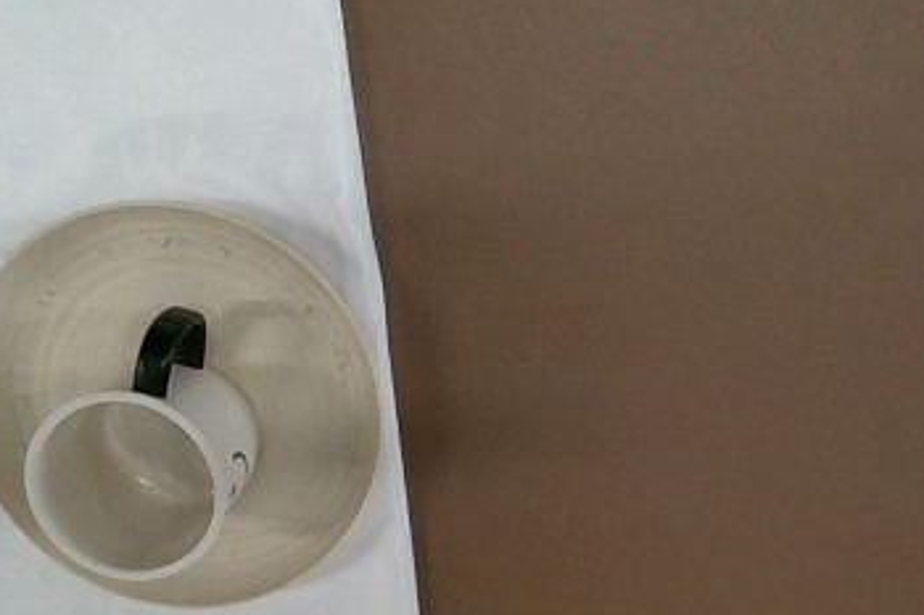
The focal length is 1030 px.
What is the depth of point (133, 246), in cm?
53.8
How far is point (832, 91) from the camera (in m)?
0.522
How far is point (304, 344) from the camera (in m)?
0.555
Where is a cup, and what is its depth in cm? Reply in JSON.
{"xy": [138, 471], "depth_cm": 58.0}
